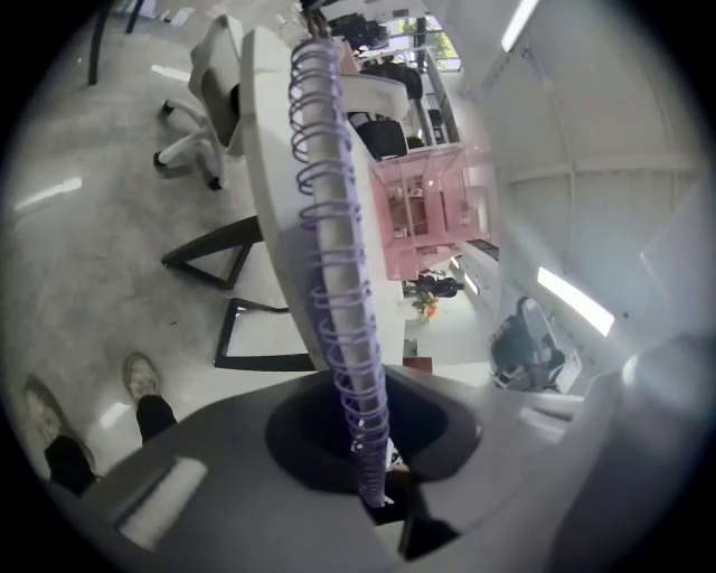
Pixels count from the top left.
Looking from the camera, how much further away is the spot at <209, 345> than the spot at <495, 355>? Measure in cm. Round it. Return JSON. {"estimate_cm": 31}
Length of the straight line joining the spot at <229, 334> and the spot at <495, 355>? Measure in cm. Round it. Return JSON. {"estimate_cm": 91}
Where along the depth axis is the spot at <468, 287>, counting from the camera? Measure in cm. Round it. Return JSON. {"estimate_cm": 487}
Which is at a greater distance from the camera, the spot at <425, 237> or the spot at <465, 367>? Return JSON. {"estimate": "spot at <465, 367>"}
